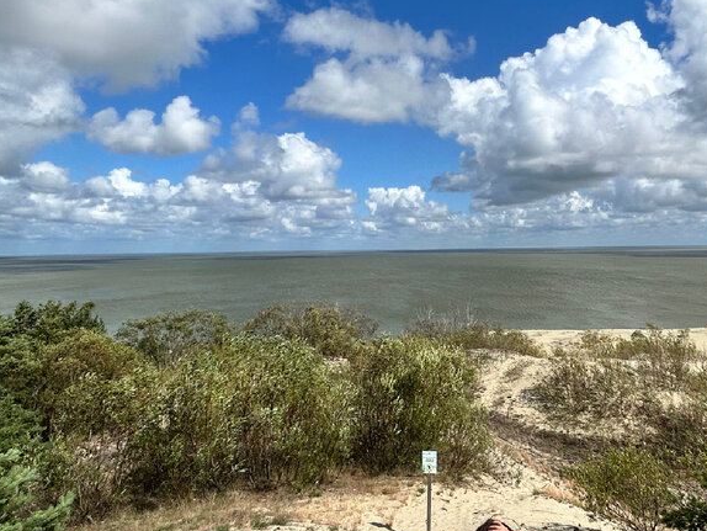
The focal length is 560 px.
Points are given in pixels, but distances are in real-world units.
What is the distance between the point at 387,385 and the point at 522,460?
3929 mm

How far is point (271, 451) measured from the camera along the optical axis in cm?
1183

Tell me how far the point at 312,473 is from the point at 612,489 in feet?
19.8

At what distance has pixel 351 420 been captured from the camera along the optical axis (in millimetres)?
12734

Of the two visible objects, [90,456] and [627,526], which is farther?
[90,456]

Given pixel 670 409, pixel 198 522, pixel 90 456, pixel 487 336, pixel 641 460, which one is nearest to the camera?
pixel 641 460

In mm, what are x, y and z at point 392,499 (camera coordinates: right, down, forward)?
(904, 4697, 11052)

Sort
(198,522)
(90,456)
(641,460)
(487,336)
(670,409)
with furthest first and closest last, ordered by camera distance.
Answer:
(487,336) > (670,409) > (90,456) > (198,522) > (641,460)

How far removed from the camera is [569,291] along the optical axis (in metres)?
64.2

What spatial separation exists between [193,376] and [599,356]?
1564 centimetres

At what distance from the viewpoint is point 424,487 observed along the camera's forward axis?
11546mm

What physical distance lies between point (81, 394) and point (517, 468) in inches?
380

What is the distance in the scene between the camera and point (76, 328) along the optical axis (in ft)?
63.4

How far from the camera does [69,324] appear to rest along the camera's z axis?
21769 millimetres

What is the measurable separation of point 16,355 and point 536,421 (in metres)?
13.8

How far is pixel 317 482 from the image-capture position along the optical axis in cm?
1193

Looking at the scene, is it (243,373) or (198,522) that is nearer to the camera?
(198,522)

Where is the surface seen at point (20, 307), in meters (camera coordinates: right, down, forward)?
(-11.26, 1.62, 22.44)

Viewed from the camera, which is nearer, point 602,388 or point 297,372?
point 297,372

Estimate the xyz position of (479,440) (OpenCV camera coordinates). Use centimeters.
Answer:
(306, 415, 1263)

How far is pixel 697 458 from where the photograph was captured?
9.17 m

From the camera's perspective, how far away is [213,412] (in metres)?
11.6

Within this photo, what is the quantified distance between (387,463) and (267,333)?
14.2 m
